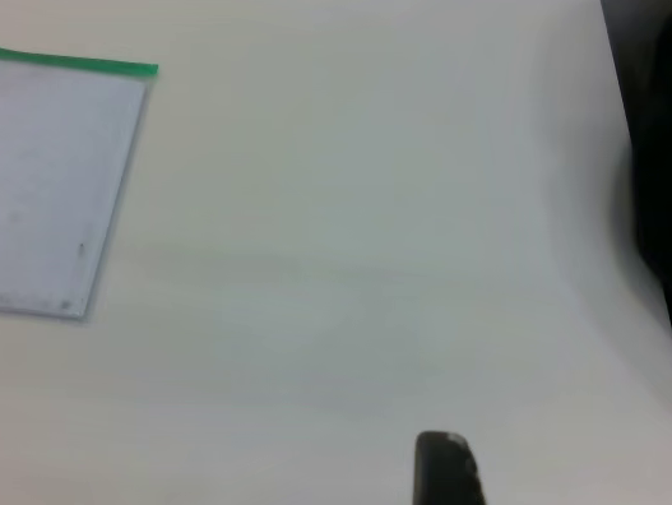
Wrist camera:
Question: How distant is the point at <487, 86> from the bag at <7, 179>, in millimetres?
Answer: 381 mm.

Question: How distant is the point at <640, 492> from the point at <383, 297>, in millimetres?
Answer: 198 mm.

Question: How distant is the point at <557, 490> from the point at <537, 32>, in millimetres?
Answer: 402 mm.

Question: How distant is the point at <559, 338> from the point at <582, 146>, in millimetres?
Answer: 178 mm.

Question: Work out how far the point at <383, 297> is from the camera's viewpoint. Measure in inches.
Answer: 20.8 in.

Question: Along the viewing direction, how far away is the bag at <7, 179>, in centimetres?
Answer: 53.8 cm.

